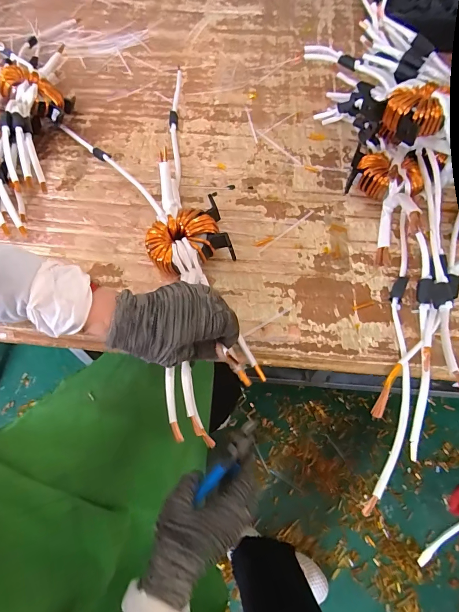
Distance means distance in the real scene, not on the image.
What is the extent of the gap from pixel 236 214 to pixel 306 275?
0.147 m

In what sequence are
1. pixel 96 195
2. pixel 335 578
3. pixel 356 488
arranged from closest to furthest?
1. pixel 96 195
2. pixel 335 578
3. pixel 356 488

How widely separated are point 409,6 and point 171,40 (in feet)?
1.746

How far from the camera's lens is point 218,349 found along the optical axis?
1.123ft

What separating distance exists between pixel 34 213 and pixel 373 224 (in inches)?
19.82

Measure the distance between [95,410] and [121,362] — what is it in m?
0.071

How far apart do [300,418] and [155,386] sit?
0.671m

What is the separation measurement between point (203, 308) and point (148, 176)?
331mm

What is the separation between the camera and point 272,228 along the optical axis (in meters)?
0.495

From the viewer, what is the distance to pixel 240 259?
469mm

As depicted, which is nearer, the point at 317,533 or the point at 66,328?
the point at 66,328

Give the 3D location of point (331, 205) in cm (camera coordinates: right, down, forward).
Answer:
(15.6, -15.4, 51.7)

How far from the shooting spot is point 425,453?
1001mm

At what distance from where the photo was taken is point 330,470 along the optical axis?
0.979 metres

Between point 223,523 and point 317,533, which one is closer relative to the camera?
point 223,523

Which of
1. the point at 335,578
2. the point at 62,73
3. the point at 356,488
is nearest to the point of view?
the point at 62,73

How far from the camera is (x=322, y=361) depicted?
1.321 ft

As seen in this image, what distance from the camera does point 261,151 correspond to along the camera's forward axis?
58.1cm

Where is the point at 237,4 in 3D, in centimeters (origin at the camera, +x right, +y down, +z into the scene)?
(2.2, -77.3, 86.9)

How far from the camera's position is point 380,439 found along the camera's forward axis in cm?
101.5

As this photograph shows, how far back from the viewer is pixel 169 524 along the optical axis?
12.72 inches

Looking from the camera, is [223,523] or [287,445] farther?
[287,445]

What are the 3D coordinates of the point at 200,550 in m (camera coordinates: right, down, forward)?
(-0.027, 0.230, 0.318)
